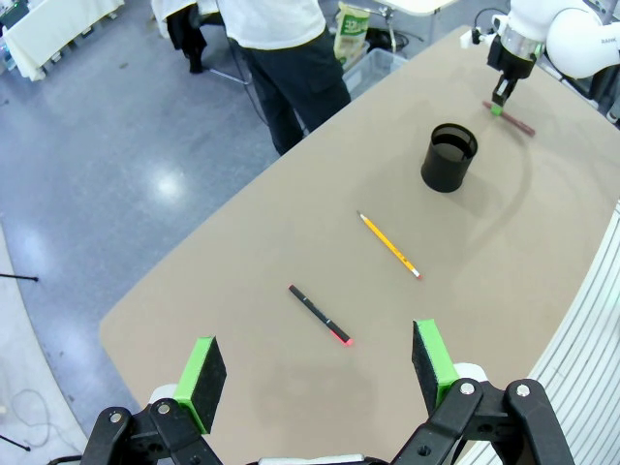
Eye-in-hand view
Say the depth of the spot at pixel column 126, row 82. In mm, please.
2259 mm
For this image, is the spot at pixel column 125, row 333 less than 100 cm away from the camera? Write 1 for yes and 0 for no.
1
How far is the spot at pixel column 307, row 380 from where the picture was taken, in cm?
51.2 cm
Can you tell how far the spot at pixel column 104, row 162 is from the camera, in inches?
77.2 in
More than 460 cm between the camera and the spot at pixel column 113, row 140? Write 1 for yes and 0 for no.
0
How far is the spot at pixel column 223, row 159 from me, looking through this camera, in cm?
185.3 cm
